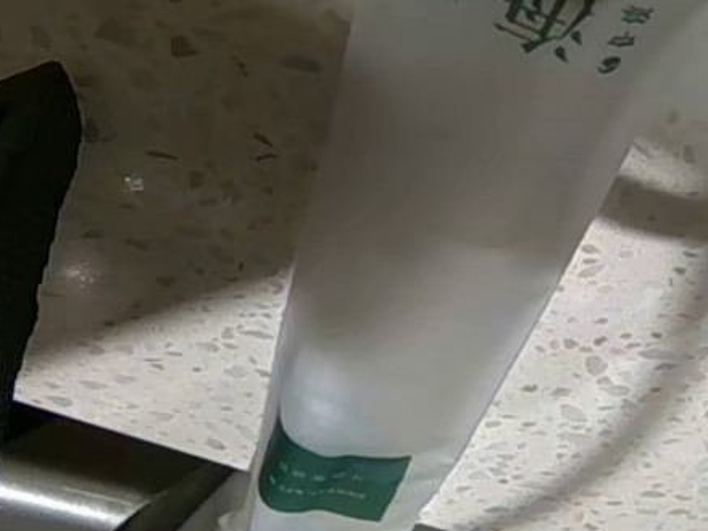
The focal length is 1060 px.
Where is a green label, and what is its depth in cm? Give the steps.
Pixel: (344, 488)
Edges: (264, 462), (391, 498)
Size in pixels = √((391 − 264)² + (498 − 462)²) = 132 px
Physical size ≈ 2.4 cm
Distance from the camera = focal length × physical size / size in pixels = 1060 × 2.4 / 132 = 19.3 cm
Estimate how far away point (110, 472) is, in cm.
30.0
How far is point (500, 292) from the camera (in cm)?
14.2
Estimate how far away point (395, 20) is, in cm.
11.6
